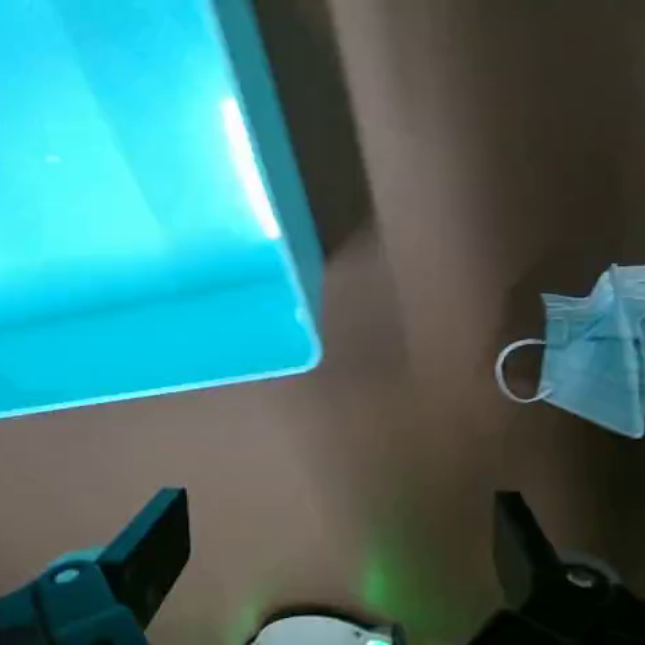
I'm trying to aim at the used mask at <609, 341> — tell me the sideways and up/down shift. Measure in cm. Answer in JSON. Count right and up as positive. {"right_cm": 16.7, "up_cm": 1.7}
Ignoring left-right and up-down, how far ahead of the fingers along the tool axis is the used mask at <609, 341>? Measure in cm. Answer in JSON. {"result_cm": 20.6}
